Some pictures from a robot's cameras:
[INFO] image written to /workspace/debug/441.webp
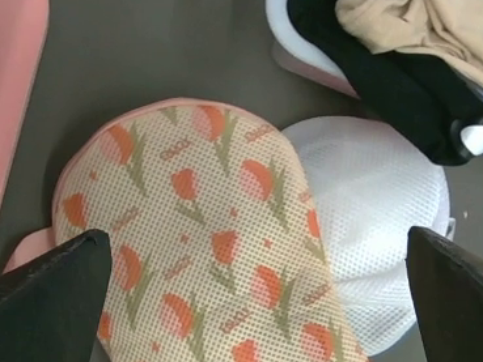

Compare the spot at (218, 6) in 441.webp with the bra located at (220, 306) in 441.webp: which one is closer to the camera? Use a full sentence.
Out of the spot at (218, 6) in 441.webp and the bra located at (220, 306) in 441.webp, closest to the camera is the bra located at (220, 306) in 441.webp.

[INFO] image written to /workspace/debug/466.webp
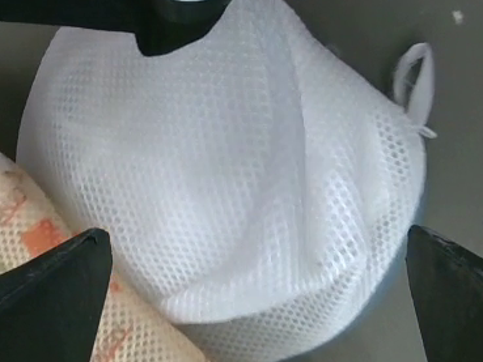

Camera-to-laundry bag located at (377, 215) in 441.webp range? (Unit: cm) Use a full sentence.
From the look of it, the laundry bag located at (377, 215) in 441.webp is 38 centimetres from the camera.

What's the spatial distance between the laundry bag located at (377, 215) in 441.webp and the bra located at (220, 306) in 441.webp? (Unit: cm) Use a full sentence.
The laundry bag located at (377, 215) in 441.webp and the bra located at (220, 306) in 441.webp are 13 centimetres apart.

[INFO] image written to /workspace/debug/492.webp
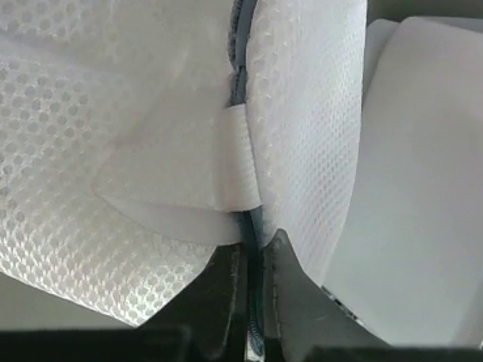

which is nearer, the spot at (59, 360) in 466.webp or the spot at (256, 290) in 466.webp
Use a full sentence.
Looking at the spot at (59, 360) in 466.webp and the spot at (256, 290) in 466.webp, the camera sits closer to the spot at (59, 360) in 466.webp.

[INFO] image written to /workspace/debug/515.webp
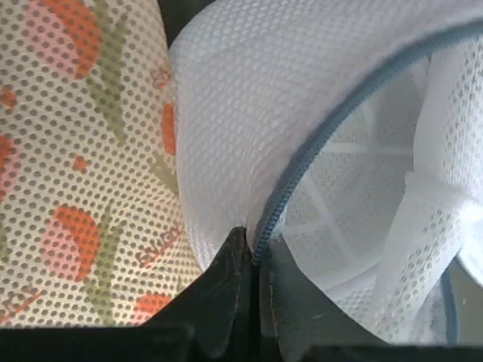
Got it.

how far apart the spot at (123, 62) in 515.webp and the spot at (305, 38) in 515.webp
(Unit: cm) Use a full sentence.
Measured in 3D, the distance from the spot at (123, 62) in 515.webp to the spot at (305, 38) in 515.webp is 6 centimetres.

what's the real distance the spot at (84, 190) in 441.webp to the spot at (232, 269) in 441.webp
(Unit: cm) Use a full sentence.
Between the spot at (84, 190) in 441.webp and the spot at (232, 269) in 441.webp, the distance is 11 centimetres.

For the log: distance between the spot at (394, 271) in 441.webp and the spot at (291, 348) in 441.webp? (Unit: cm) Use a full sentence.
As the crow flies, the spot at (394, 271) in 441.webp to the spot at (291, 348) in 441.webp is 10 centimetres.

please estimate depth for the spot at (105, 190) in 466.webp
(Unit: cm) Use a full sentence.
In camera coordinates, the spot at (105, 190) in 466.webp has a depth of 21 centimetres.

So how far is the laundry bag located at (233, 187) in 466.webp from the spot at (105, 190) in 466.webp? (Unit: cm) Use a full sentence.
A string stretched from the laundry bag located at (233, 187) in 466.webp to the spot at (105, 190) in 466.webp would measure 6 centimetres.

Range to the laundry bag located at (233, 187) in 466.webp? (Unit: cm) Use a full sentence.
The camera depth at the laundry bag located at (233, 187) in 466.webp is 20 centimetres.

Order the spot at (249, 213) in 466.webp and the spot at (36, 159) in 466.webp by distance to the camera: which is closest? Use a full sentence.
Of the spot at (36, 159) in 466.webp and the spot at (249, 213) in 466.webp, the one nearer the lens is the spot at (249, 213) in 466.webp.

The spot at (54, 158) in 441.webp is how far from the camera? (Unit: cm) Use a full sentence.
In camera coordinates, the spot at (54, 158) in 441.webp has a depth of 38 centimetres.

